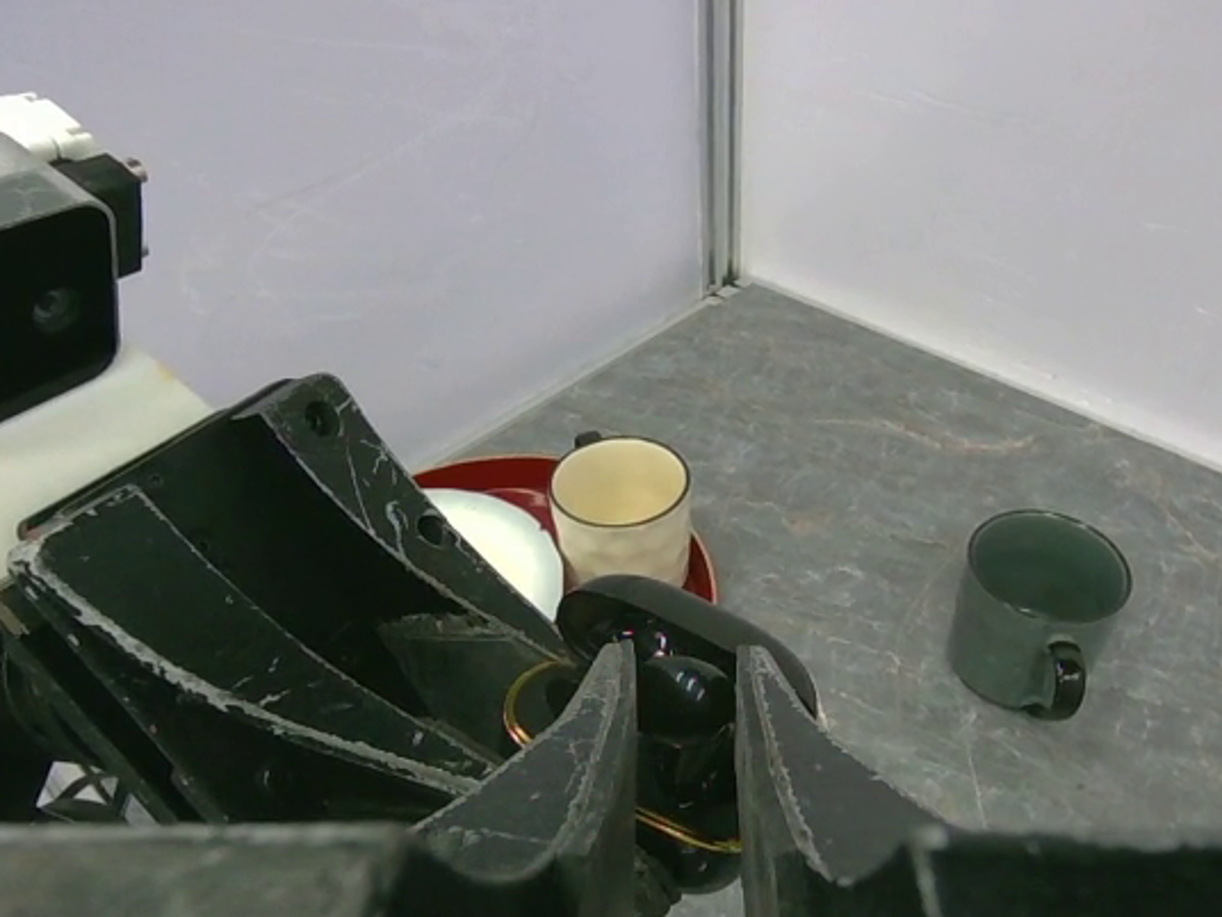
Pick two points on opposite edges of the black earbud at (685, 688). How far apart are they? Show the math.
True size ≈ 1.3 cm
Endpoints: (685, 658), (685, 740)
Size in pixels = 740 - 658 = 82 px
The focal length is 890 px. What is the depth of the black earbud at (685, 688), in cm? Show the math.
Depth = focal length * true size / size in pixels = 890 * 1.3 / 82 = 14.1 cm
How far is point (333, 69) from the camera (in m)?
0.586
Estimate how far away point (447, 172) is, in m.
0.686
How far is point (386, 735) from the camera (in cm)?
15.9
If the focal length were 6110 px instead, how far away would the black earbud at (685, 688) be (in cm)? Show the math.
Depth = focal length * true size / size in pixels = 6110 * 1.3 / 82 = 96.9 cm
